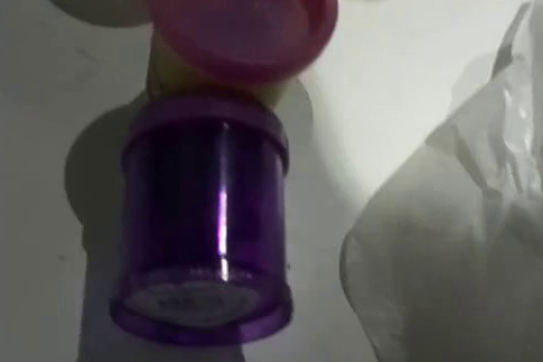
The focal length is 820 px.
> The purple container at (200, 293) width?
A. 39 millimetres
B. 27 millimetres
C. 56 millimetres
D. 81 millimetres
A
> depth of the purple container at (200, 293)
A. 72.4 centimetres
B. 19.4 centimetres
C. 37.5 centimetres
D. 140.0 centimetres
B
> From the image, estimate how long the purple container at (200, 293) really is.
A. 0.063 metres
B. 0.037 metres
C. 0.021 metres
A
